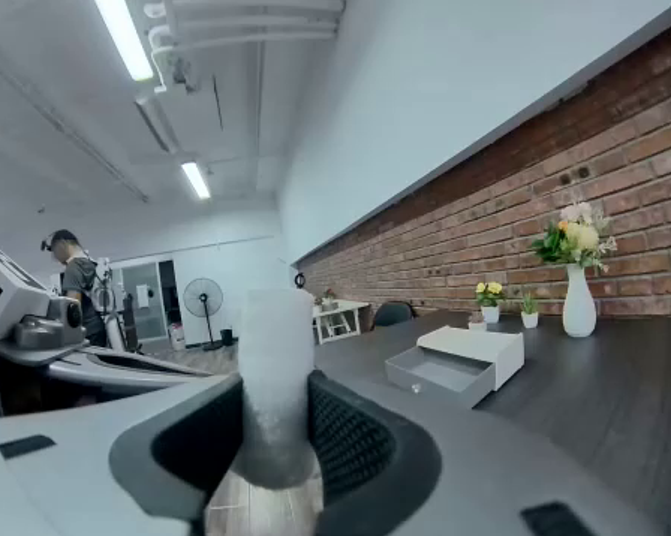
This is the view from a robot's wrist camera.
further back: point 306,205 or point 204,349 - point 204,349
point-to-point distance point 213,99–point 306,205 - 1.66 metres
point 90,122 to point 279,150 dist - 2.66 metres
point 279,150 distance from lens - 3.14 metres
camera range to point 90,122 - 1.37 metres
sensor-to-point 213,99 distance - 1.58 metres
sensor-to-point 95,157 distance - 1.89 metres
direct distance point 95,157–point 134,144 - 0.71 metres
